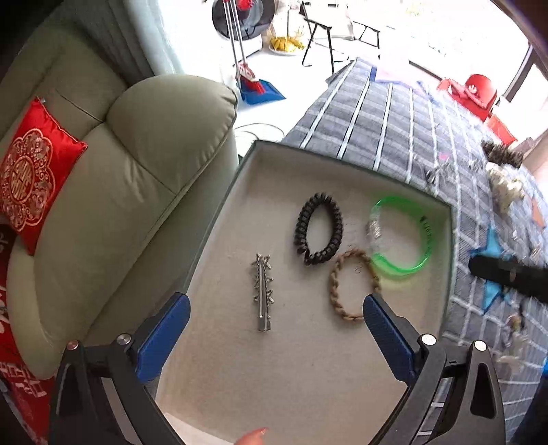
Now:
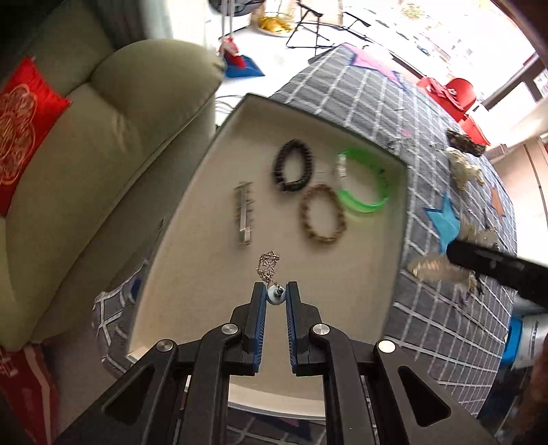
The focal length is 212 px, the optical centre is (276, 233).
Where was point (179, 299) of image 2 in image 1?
[198, 380]
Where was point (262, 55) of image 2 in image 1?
[279, 77]
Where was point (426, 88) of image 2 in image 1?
[447, 91]
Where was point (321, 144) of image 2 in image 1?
[350, 194]
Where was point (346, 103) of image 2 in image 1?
[374, 131]
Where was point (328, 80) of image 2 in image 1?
[350, 104]
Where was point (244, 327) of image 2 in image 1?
on the gripper
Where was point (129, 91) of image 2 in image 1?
[140, 136]
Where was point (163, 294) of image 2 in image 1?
[182, 374]
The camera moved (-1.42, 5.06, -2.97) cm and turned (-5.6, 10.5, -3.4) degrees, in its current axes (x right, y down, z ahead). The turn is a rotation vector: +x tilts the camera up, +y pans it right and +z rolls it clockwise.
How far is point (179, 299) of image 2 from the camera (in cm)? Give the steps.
Match in image 1: (198, 380)
Lens distortion: too large to triangulate
Depth by eye ≈ 17.0 cm
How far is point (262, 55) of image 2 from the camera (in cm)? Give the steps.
Match in image 1: (279, 77)
Lens distortion: too large to triangulate
Depth by eye ≈ 105.9 cm
